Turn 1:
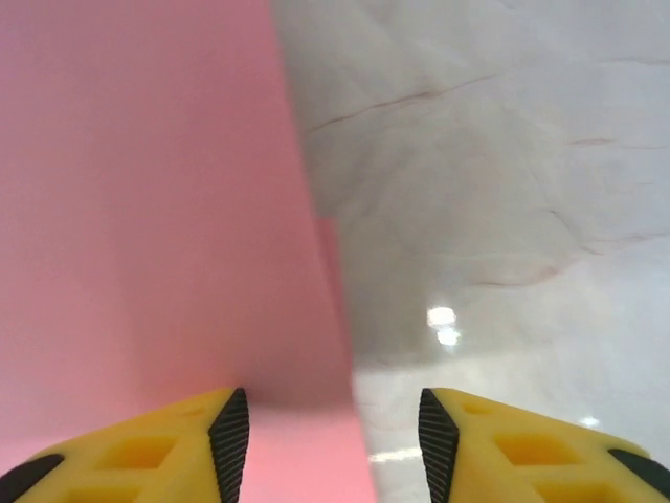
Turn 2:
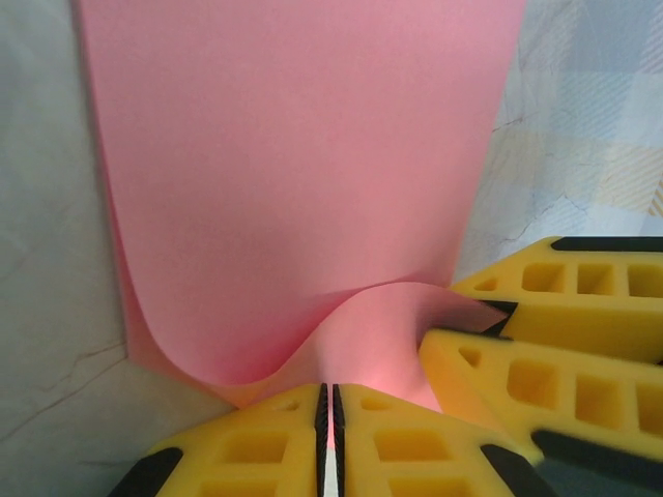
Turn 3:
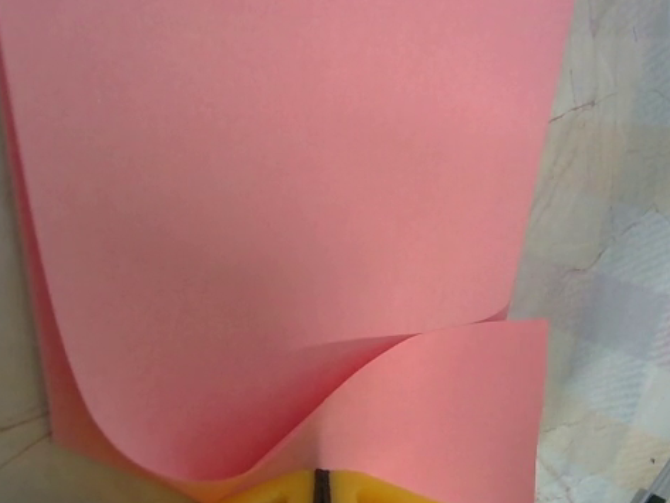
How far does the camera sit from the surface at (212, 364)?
6.8 cm
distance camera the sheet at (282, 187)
6.9 cm
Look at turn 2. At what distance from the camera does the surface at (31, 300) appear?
4.6 cm
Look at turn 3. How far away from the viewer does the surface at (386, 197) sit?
8.5 cm
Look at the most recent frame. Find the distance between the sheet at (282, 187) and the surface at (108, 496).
4.2 cm
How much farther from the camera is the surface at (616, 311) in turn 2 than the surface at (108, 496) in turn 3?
3.2 cm
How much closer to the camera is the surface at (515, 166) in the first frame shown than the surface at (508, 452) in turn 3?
4.9 cm
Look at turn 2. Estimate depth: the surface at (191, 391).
6.7 cm
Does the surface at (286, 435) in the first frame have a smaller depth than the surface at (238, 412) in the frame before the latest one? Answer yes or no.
No
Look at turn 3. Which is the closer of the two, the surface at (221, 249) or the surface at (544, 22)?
The surface at (221, 249)
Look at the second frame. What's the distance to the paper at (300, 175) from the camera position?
6.9 cm
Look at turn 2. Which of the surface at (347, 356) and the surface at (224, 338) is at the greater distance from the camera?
The surface at (347, 356)
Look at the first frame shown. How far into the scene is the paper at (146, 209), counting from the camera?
8.3 cm
